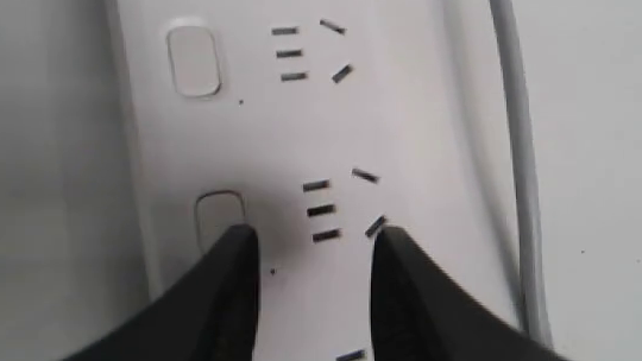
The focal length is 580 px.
end effector lateral offset to the switch seen at column 214, row 211: left by 24 mm
the switch seen at column 214, row 211 vertical alignment error from the gripper's centerline, hand camera: up by 7 mm
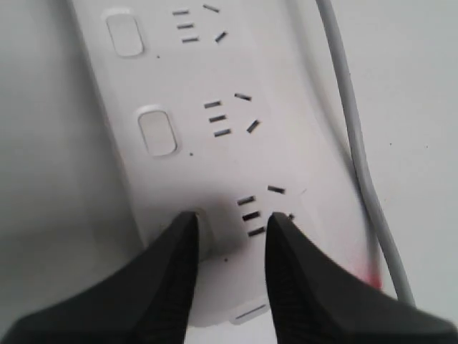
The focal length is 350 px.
end effector lateral offset to the strip seen at column 215, row 165: left by 6 mm
the small red glow seen at column 368, row 271 vertical alignment error from the gripper's centerline, hand camera: down by 48 mm
